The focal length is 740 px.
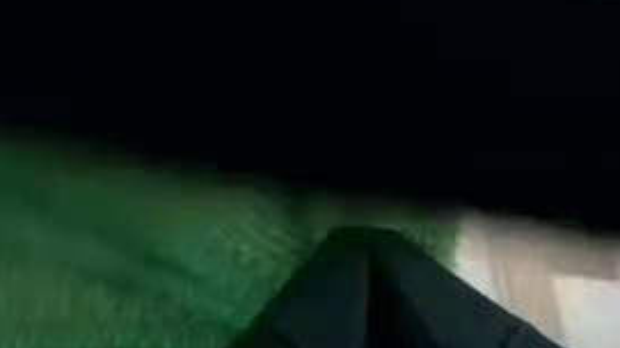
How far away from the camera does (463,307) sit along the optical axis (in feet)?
0.26

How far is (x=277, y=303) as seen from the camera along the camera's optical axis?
80 mm

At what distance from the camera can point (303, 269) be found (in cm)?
9.1

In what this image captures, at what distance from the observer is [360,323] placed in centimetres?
7.7

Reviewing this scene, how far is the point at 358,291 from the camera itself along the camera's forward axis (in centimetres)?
8.4

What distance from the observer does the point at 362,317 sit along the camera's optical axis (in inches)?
3.11

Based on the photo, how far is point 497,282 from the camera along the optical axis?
5.47 inches

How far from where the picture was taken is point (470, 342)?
0.235 feet

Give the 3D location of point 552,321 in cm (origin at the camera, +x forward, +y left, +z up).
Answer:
(13.3, -4.3, -2.6)

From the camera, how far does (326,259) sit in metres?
0.09
